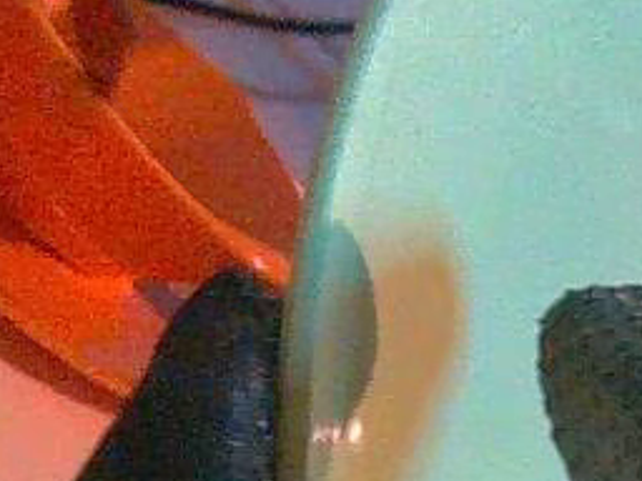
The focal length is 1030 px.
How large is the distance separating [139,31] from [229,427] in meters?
0.352

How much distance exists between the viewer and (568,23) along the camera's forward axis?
0.151 meters

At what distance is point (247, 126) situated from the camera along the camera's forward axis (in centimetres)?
40.8

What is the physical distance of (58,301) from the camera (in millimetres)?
277

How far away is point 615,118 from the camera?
16.7 centimetres

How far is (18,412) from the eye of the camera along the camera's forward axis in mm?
229

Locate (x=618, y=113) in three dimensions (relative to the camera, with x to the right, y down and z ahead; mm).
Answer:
(49, -21, 168)

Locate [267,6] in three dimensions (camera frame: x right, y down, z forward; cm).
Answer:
(-2.9, -12.1, 53.3)

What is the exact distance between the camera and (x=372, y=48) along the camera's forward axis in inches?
3.88

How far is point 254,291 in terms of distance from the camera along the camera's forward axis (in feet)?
0.280

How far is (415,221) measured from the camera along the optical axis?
0.115m

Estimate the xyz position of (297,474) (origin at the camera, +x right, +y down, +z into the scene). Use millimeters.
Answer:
(-2, 19, 83)

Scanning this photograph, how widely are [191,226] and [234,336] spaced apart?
0.642 ft

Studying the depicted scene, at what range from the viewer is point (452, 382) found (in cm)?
12.1
